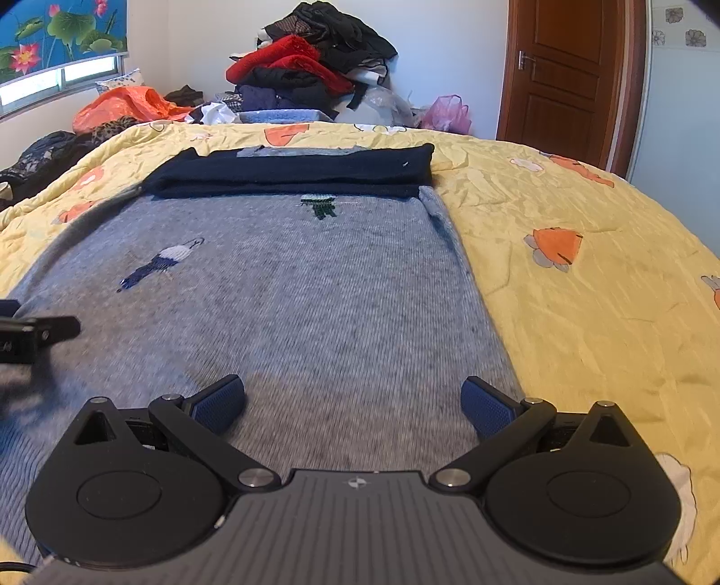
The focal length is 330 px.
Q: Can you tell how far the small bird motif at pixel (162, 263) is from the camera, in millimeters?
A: approx. 229 millimeters
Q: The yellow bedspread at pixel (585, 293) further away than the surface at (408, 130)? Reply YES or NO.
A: NO
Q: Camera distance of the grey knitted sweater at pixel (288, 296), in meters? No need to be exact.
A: approx. 0.20 meters
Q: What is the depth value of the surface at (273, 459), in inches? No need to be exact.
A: approx. 5 inches
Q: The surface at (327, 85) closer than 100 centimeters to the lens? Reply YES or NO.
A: NO
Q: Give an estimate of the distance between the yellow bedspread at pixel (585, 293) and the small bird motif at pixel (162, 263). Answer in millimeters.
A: approx. 324 millimeters
